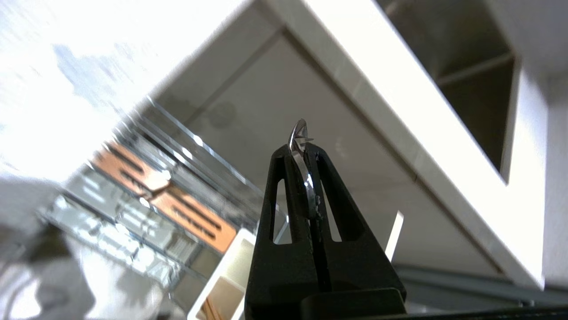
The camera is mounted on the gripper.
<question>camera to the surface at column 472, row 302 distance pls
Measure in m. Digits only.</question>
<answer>0.639</answer>
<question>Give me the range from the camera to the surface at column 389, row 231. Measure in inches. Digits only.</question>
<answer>16.9</answer>
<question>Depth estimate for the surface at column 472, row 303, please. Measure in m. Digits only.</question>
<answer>0.637</answer>
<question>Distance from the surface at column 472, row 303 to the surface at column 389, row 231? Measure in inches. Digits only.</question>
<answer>15.7</answer>
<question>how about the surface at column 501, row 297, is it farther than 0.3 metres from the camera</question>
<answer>yes</answer>
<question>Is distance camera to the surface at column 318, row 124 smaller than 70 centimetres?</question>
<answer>yes</answer>
